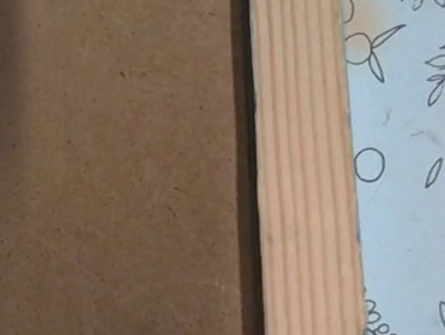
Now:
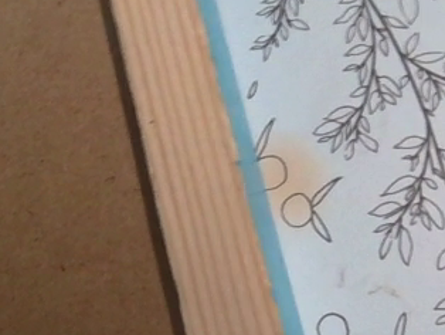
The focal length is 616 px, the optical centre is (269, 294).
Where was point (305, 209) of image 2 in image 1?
[365, 48]
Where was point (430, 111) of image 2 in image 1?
out of view
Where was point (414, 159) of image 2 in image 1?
out of view
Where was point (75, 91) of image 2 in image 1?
out of view
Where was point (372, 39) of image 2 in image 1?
out of view
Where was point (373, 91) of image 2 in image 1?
out of view
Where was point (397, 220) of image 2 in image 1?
out of view
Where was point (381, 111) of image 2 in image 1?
out of view
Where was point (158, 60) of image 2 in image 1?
out of view
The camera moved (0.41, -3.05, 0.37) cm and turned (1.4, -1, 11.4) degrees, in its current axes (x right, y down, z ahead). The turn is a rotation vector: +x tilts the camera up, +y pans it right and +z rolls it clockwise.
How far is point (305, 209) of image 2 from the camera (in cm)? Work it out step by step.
Match in image 1: (365, 48)
Lens distortion: small
Without the rotation = (365, 48) rotated by (-1.4, 1, -11.4) degrees = (326, 50)
Shift in y = 50 - 209 = -159 px
Pixels from centre = 50 - 294 = -244 px
Depth = (focal length * move down - pixels from centre * move ahead) / shift = (616 * (-3.05) - (-244) * 0.37) / (-159) = (-1878.8 - (-90.28)) / (-159) = -1788.52 / (-159) = 11.2 cm
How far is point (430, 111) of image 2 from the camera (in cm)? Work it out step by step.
Match in image 1: out of view, so can't triangulate
Estimated depth ≈ 10.9 cm
